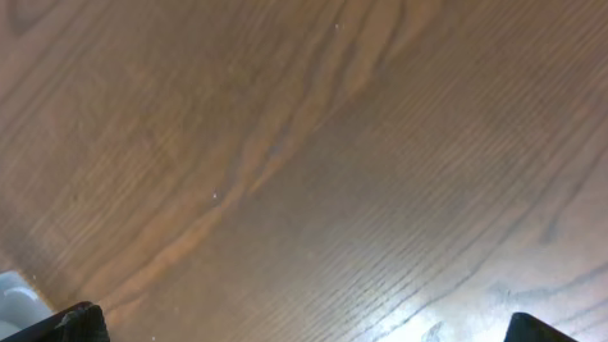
Please report the distance between the lens and the spot at pixel (481, 94).
[a] 82 mm
[b] 157 mm
[c] 43 mm
[d] 300 mm
d
Of the spot at pixel (78, 151) and the spot at pixel (432, 63), which one is farther from the camera?
[a] the spot at pixel (432, 63)
[b] the spot at pixel (78, 151)
b
Can you tell if the spot at pixel (165, 10) is more than 200 mm away from the camera?
[a] Yes
[b] No
a
In this picture, how far from the camera is the spot at pixel (60, 92)?
[a] 372 mm
[b] 90 mm
[c] 183 mm
a
How far is the spot at pixel (193, 191) from me, looking through this camera?
[a] 358 mm
[b] 712 mm
a
